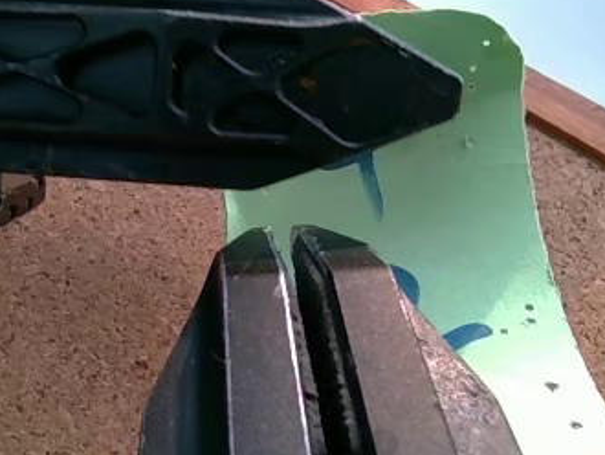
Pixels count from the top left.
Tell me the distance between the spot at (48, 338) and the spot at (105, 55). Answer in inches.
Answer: Roughly 4.0 in.
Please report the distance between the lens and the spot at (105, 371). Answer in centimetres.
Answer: 17.3 cm from the camera.
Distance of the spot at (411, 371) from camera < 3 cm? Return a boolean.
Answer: False
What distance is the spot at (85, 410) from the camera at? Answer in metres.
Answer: Estimated at 0.166 m.
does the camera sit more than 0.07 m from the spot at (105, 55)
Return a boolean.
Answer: True
